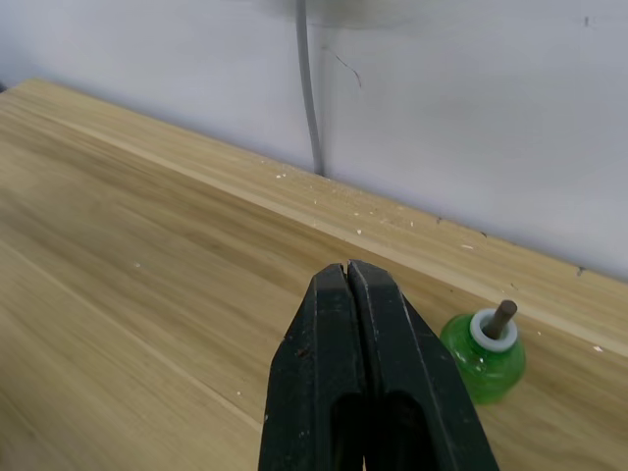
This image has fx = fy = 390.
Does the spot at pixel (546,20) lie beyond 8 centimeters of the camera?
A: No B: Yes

B

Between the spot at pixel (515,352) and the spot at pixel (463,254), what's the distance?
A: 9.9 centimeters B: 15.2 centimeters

A

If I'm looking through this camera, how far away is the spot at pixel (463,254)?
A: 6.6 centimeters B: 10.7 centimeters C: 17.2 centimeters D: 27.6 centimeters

D

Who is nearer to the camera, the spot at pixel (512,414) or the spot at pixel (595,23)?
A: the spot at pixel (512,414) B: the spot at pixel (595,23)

B

